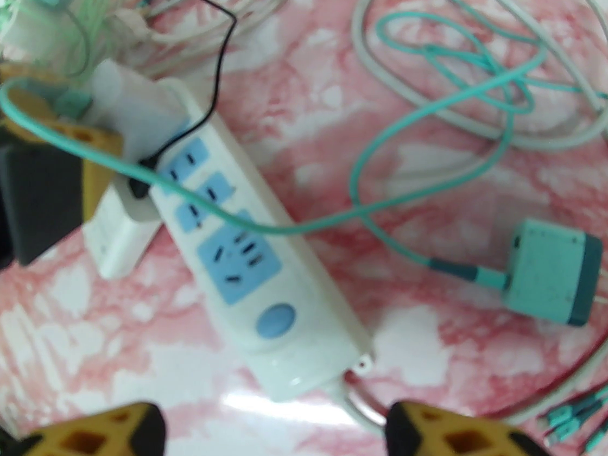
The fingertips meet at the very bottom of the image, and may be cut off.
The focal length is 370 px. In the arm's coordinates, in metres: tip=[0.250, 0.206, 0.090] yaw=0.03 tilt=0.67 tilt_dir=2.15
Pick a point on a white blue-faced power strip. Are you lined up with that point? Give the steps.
White blue-faced power strip: at (271, 297)
Spot straight below the gripper: (336, 374)
Error right in the picture: about -0.029 m
Error up in the picture: about 0.034 m
Picture right, in the arm's axes = (cos(yaw), sin(yaw)) = (cos(0.03), sin(0.03)) = (1.000, 0.030)
Picture up, in the arm's axes = (-sin(yaw), cos(yaw)) = (-0.030, 1.000)
Move = error right * picture right + error up * picture up = -0.029 * (1.000, 0.030) + 0.034 * (-0.030, 1.000) = (-0.030, 0.033) m
New position = tip + move = (0.250, 0.206) + (-0.030, 0.033) = (0.220, 0.239) m
Distance to move = sqrt((-0.030)^2 + 0.033^2) = 0.045 m
Lined up (within 0.02 m)? 0.045 >= 0.02, so no
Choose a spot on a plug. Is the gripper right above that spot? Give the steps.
Plug: at (553, 268)
Spot straight below the gripper: (336, 374)
Error right in the picture: about 0.096 m
Error up in the picture: about 0.042 m
Picture right, in the arm's axes = (cos(yaw), sin(yaw)) = (cos(0.03), sin(0.03)) = (1.000, 0.030)
Picture up, in the arm's axes = (-sin(yaw), cos(yaw)) = (-0.030, 1.000)
Move = error right * picture right + error up * picture up = 0.096 * (1.000, 0.030) + 0.042 * (-0.030, 1.000) = (0.095, 0.045) m
New position = tip + move = (0.250, 0.206) + (0.095, 0.045) = (0.345, 0.251) m
Distance to move = sqrt(0.095^2 + 0.045^2) = 0.105 m
Lined up (within 0.02 m)? 0.105 >= 0.02, so no
